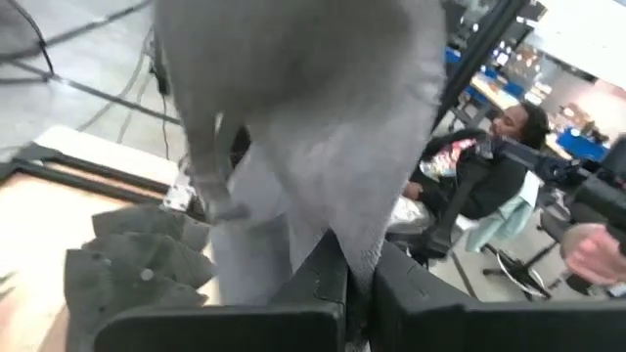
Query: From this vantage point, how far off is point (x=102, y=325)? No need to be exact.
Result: Approximately 16 inches
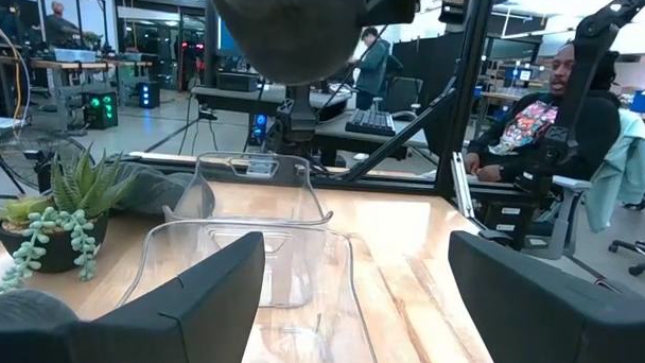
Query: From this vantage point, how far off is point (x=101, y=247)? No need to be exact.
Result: Approximately 17 inches
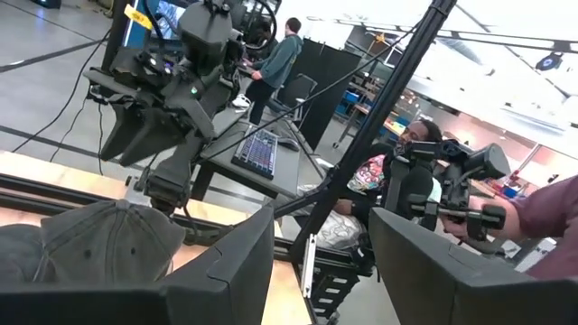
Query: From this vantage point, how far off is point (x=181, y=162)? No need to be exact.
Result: Approximately 24 inches
